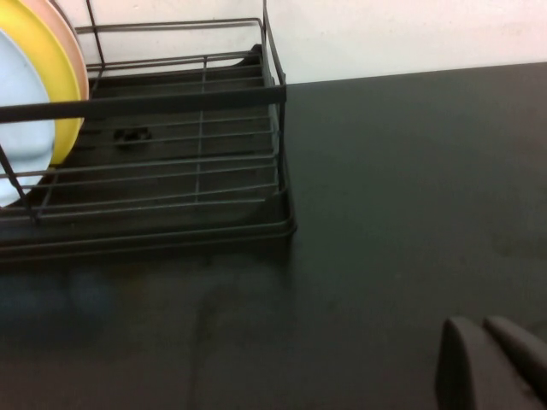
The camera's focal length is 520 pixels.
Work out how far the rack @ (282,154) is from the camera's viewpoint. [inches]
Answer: about 17.1 inches
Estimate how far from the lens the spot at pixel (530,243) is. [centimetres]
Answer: about 40.5 centimetres
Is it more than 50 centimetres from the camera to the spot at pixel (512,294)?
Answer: no
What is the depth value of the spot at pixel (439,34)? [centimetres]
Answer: about 68.4 centimetres
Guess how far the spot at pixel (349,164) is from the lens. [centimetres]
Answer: about 50.0 centimetres
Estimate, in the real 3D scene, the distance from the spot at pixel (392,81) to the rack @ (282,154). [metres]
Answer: about 0.268 metres
